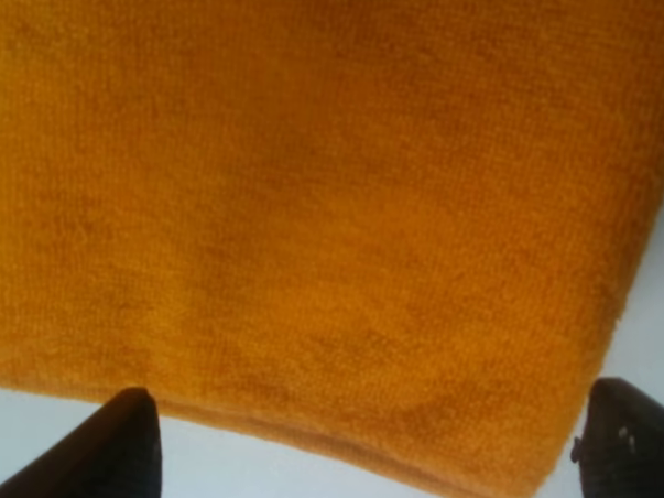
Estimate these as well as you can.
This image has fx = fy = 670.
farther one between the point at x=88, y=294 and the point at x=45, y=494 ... the point at x=88, y=294
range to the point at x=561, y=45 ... 13cm
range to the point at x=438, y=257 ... 14cm
